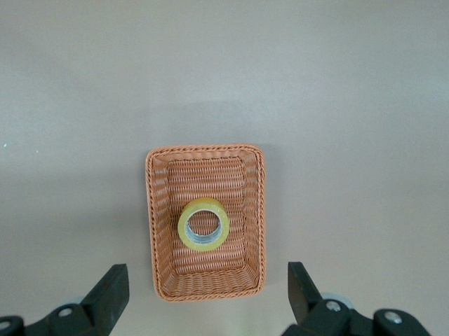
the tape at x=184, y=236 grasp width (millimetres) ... 111
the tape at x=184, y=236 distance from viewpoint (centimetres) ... 58.4
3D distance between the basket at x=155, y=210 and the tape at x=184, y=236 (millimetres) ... 85
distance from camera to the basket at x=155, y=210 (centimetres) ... 56.5
